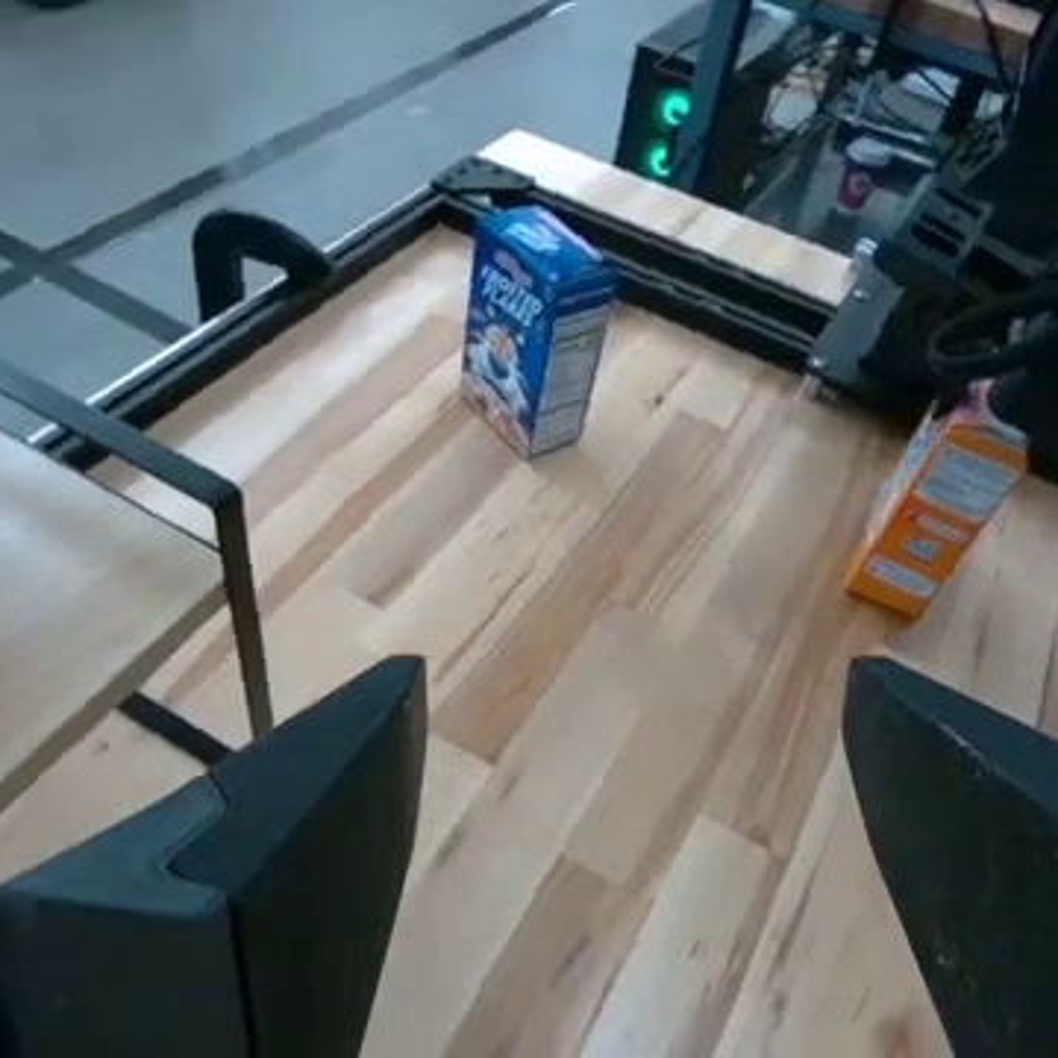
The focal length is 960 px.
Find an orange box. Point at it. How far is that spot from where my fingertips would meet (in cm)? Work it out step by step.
Where the fingertips would meet: pixel (649, 703), depth ≈ 11.0 cm
Orange box: pixel (962, 459), depth ≈ 44.7 cm
Ahead = object depth - fingertip depth = 44.7 - 11.0 = 33.7 cm
Right of the fingertips ≈ 17.8 cm
Down from the fingertips ≈ -5.5 cm
Straight-line distance = sqrt(ahead^2 + right^2 + down^2) = sqrt(33.7^2 + 17.8^2 + (-5.5)^2) = 38.5 cm
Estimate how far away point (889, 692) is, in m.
0.095
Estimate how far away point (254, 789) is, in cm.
7.2
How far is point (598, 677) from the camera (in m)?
0.469
